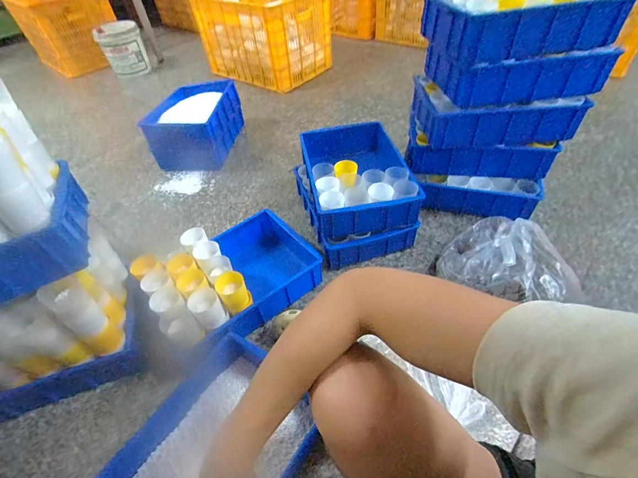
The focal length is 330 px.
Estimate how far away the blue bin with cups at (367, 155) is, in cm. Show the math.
Edges: (315, 212), (423, 192)
True size ≈ 31.3 cm
Size in the image = √((423 − 315)² + (212 − 192)²) = 110 px
Distance = focal length × true size / size in the image = 330 × 31.3 / 110 = 93.9 cm
